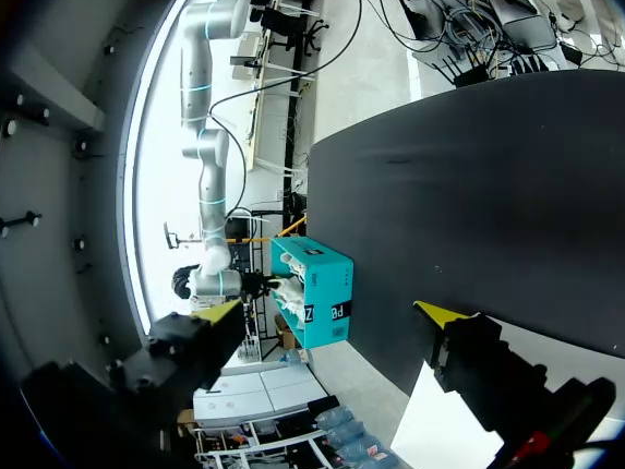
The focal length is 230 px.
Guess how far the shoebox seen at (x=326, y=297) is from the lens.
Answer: I'd estimate 0.7 meters.
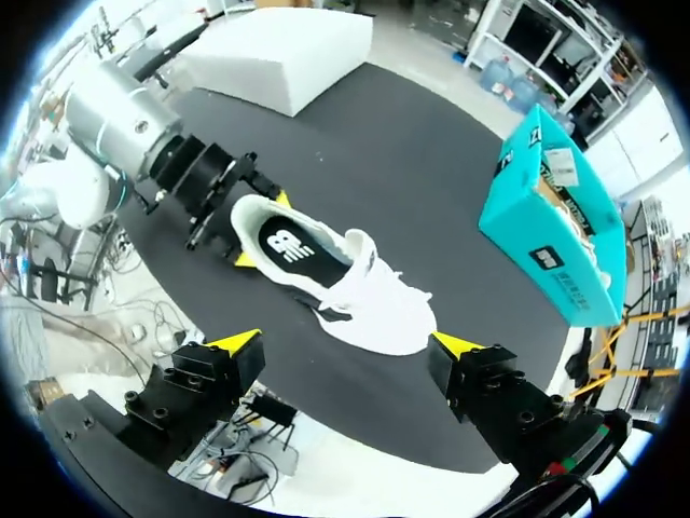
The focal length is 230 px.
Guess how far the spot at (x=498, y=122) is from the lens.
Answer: I'd estimate 1.5 meters.
